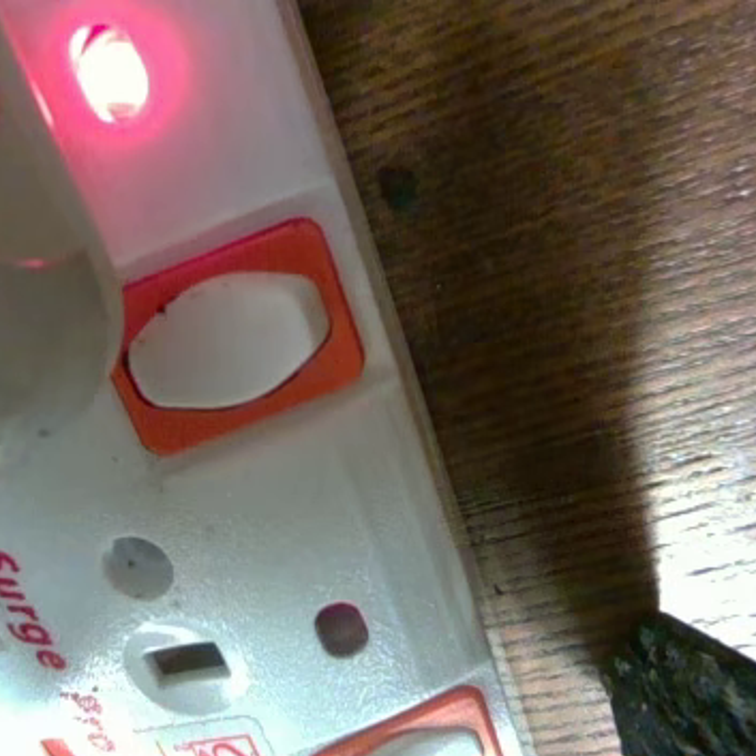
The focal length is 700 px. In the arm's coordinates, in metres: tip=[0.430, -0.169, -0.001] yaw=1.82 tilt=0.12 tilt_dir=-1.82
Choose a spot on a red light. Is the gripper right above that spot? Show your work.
Red light: pixel (108, 63)
Where the gripper would land: (292, 638)
Error right in the picture ≈ -0.012 m
Error up in the picture ≈ 0.070 m
Picture right, in the arm's axes = (cos(yaw), sin(yaw)) = (cos(1.82), sin(1.82)) = (-0.247, 0.969)
Picture up, in the arm's axes = (-sin(yaw), cos(yaw)) = (-0.969, -0.247)
Move = error right × picture right + error up × picture up = -0.012 × (-0.247, 0.969) + 0.070 × (-0.969, -0.247) = (-0.065, -0.029) m
Goal = tip + move = (0.430, -0.169) + (-0.065, -0.029) = (0.365, -0.198) m
Distance to move = √((-0.065)² + (-0.029)²) = 0.071 m
Lined up (within 0.02 m)? 0.071 ≥ 0.02, so no
